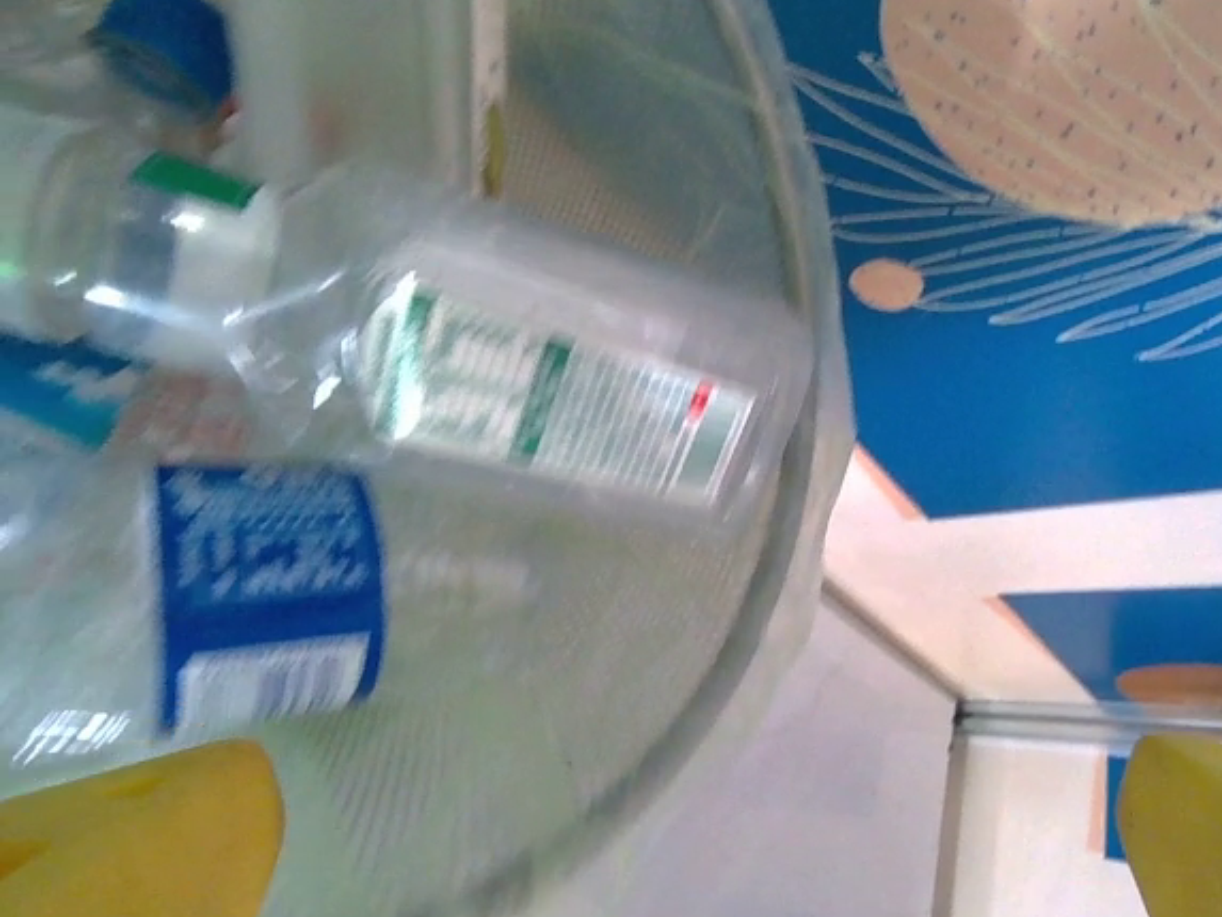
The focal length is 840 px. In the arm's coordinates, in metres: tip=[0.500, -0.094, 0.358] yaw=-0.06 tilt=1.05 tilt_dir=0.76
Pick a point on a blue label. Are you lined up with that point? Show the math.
Blue label: pixel (271, 555)
Spot straight below the gripper: (255, 740)
Error right in the image ≈ -0.006 m
Error up in the image ≈ 0.036 m
Image right, in the arm's axes = (cos(yaw), sin(yaw)) = (cos(-0.06), sin(-0.06)) = (0.998, -0.060)
Image up, in the arm's axes = (-sin(yaw), cos(yaw)) = (0.060, 0.998)
Move = error right * image right + error up * image up = -0.006 * (0.998, -0.060) + 0.036 * (0.060, 0.998) = (-0.004, 0.036) m
Goal = tip + move = (0.500, -0.094) + (-0.004, 0.036) = (0.496, -0.058) m
Length of the move = sqrt((-0.004)^2 + 0.036^2) = 0.036 m
Lined up (within 0.02 m)? 0.036 >= 0.02, so no
